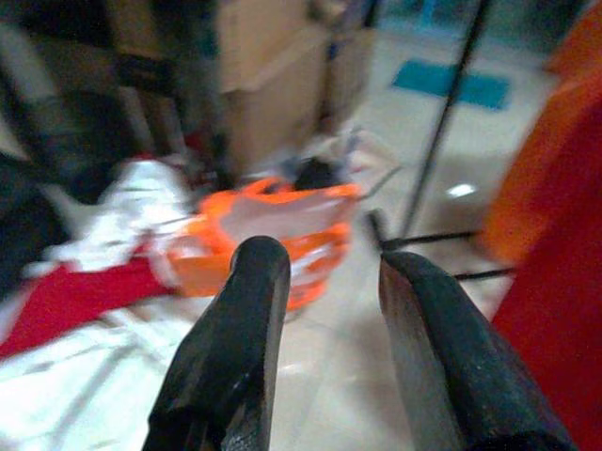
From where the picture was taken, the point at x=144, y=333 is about 74.4 cm away.
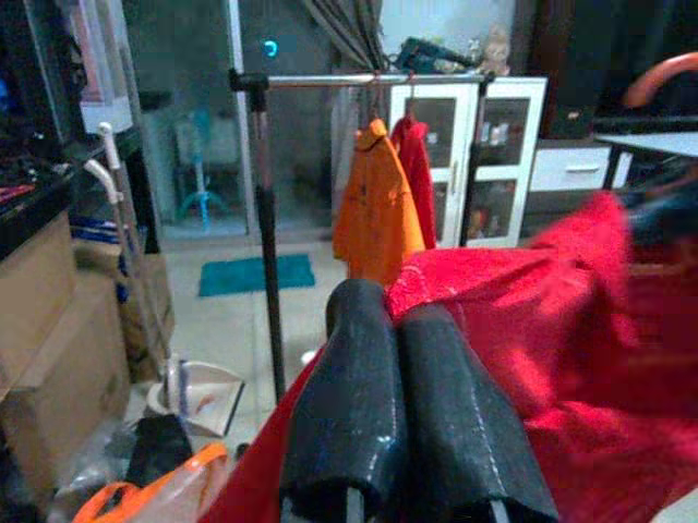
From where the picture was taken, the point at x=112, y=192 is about 94.0 cm away.
